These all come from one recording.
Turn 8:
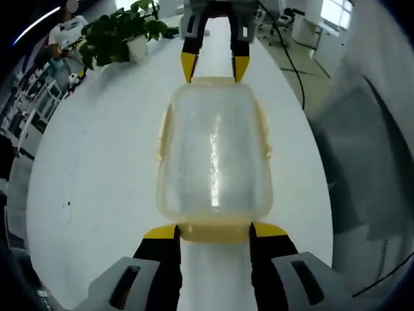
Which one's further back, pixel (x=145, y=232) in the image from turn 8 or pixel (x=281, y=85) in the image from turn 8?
Pixel (x=281, y=85) in the image from turn 8.
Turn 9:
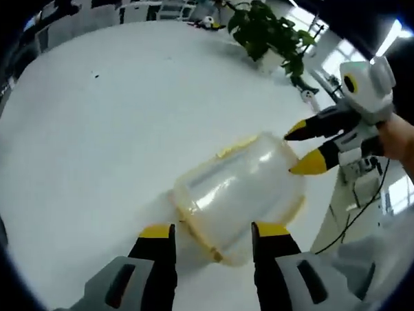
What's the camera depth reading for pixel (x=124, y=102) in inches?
9.1 inches.
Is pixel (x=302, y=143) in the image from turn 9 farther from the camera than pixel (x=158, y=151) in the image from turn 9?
Yes.
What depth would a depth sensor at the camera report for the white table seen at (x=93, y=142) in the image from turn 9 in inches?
7.1 inches.
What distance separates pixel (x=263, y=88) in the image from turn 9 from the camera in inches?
16.7 inches.
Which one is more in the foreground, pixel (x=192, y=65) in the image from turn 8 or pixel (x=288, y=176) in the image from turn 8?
Pixel (x=192, y=65) in the image from turn 8.
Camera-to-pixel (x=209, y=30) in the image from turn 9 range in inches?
24.9 inches.
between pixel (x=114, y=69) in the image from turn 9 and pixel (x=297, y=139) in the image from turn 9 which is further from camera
Pixel (x=114, y=69) in the image from turn 9.
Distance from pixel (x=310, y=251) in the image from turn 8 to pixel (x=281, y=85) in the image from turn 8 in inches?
15.5 inches.
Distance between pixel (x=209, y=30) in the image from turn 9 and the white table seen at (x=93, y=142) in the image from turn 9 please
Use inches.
34.3 inches.
